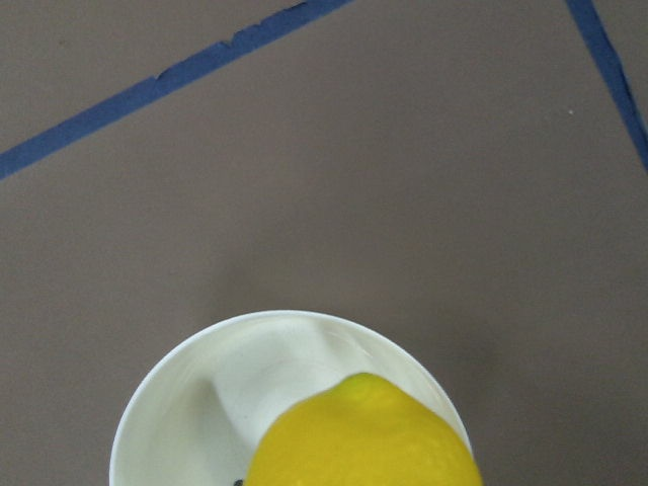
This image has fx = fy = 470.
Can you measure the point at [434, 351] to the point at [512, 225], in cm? ~6.0cm.
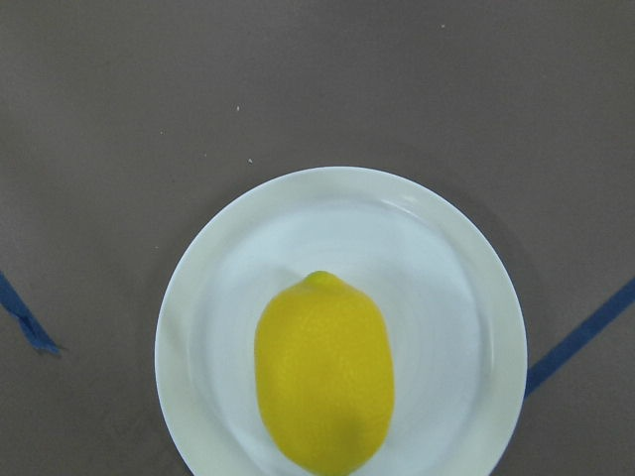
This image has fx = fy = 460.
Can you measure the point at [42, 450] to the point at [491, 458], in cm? ~23.3cm.
